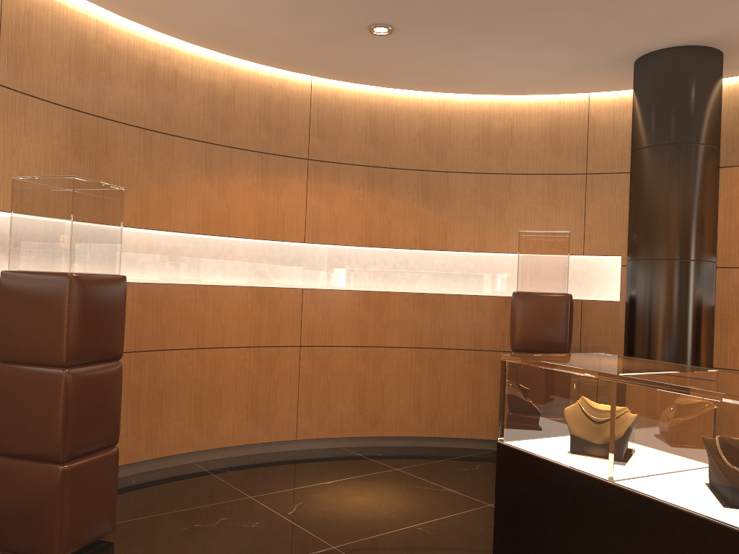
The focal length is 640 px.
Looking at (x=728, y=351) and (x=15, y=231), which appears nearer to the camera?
(x=15, y=231)

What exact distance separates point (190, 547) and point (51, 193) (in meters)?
2.06

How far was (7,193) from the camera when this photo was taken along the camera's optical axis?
3875mm

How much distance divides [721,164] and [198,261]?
14.3 ft

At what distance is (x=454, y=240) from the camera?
6.02 m

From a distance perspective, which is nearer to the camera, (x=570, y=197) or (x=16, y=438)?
(x=16, y=438)

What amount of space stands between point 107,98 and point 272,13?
1.32 metres

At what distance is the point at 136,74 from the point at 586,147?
388cm

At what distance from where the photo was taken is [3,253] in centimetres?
387

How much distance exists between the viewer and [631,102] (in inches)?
225

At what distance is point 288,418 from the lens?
5.63 metres

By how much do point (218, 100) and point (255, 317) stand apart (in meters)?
1.82

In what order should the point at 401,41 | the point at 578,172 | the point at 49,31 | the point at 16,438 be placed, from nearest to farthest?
1. the point at 16,438
2. the point at 49,31
3. the point at 401,41
4. the point at 578,172

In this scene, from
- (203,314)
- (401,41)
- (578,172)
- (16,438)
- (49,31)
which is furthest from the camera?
(578,172)

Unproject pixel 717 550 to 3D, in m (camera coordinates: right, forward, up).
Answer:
(1.01, 1.85, -0.79)

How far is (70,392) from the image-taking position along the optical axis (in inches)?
129

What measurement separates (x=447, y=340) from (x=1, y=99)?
4.01 metres

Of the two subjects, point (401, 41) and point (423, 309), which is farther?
point (423, 309)

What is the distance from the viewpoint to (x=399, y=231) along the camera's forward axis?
5.97 m

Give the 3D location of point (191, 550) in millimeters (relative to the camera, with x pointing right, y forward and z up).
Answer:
(-980, 3526, -1505)

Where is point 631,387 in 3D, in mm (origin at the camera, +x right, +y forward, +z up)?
(880, 2152, -370)

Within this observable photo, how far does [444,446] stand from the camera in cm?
605

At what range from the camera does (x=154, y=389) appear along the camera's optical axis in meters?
4.89
